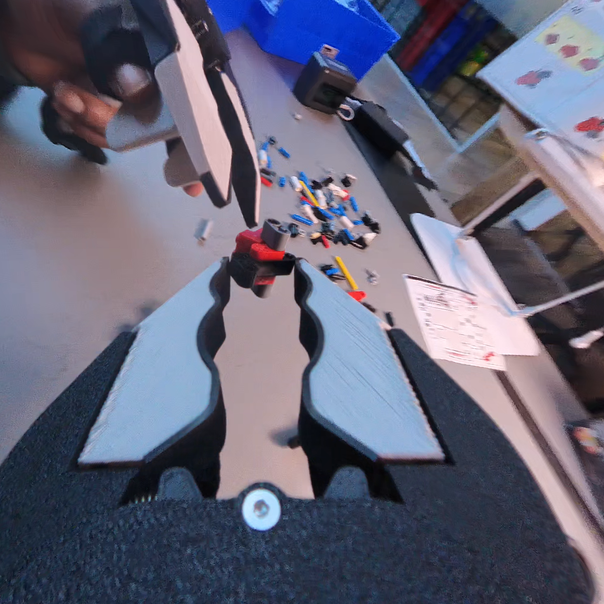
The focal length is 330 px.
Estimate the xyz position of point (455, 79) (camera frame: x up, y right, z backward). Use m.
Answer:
(2.912, 1.961, -4.555)

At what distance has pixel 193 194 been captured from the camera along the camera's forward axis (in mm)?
209

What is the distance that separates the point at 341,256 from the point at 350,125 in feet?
1.08

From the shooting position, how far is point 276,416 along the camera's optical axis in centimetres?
22.6

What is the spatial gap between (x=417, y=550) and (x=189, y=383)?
53mm

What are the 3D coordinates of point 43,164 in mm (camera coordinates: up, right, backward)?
(97, -183, -214)

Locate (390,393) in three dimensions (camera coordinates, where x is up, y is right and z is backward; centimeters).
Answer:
(-2.1, 1.9, -7.9)

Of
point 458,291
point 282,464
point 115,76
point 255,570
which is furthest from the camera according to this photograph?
point 458,291

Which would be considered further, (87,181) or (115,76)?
(87,181)

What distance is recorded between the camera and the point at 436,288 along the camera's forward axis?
43.0cm

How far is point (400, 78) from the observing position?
4319 millimetres

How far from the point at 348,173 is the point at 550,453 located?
1.342 feet

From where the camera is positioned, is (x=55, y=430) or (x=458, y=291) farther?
(x=458, y=291)

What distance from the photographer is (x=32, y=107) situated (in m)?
0.23

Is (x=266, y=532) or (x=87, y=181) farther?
(x=87, y=181)

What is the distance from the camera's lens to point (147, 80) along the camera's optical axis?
0.15m

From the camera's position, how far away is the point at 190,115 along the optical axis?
13.6 centimetres

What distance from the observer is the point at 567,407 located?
0.48 metres

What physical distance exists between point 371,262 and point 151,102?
0.29 m

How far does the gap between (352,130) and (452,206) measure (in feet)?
7.69

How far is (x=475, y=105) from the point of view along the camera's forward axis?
450.1cm

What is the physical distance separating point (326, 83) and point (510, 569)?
22.17 inches

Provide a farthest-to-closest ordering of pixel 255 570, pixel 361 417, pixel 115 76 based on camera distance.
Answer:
pixel 115 76, pixel 361 417, pixel 255 570
